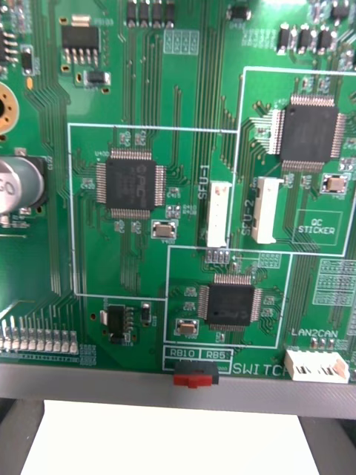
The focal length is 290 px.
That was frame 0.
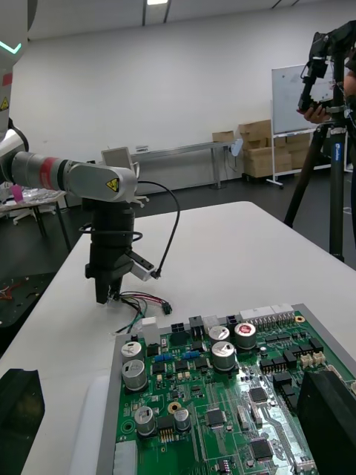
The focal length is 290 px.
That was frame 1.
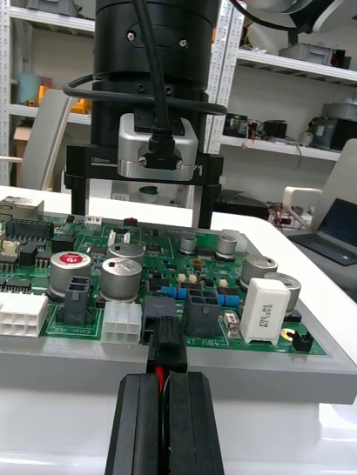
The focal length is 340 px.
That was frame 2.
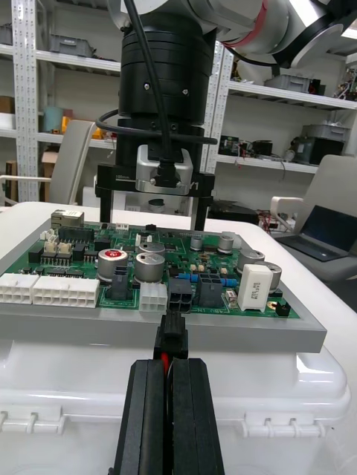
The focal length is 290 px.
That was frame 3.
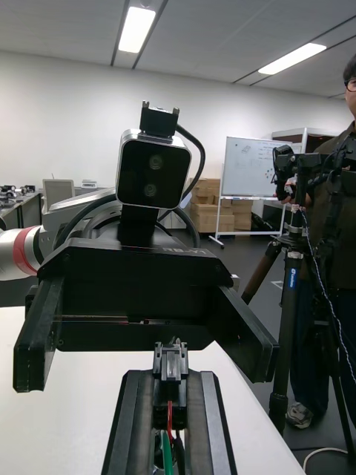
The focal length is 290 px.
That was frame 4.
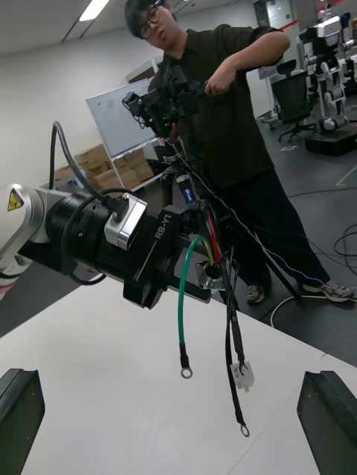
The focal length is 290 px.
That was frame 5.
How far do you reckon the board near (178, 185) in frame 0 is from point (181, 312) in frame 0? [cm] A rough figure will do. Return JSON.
{"value_cm": 3}
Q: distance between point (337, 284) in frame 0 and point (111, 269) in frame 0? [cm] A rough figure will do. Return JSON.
{"value_cm": 5}
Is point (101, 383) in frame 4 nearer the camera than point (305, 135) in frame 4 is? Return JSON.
{"value": true}
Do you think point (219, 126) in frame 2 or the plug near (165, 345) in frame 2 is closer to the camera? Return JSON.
{"value": "plug near (165, 345) in frame 2"}
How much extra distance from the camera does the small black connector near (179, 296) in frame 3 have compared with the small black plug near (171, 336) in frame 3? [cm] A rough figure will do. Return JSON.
{"value_cm": 4}
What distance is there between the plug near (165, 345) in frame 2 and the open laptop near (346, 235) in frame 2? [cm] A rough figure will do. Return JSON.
{"value_cm": 173}
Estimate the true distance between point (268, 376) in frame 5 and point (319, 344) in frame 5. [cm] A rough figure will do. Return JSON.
{"value_cm": 102}
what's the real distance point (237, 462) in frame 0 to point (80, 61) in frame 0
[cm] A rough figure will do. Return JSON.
{"value_cm": 31}
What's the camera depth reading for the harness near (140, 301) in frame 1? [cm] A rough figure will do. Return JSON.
{"value_cm": 62}
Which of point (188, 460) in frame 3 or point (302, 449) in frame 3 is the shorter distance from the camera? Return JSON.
{"value": "point (188, 460) in frame 3"}
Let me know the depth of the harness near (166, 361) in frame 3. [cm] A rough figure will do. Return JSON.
{"value_cm": 11}
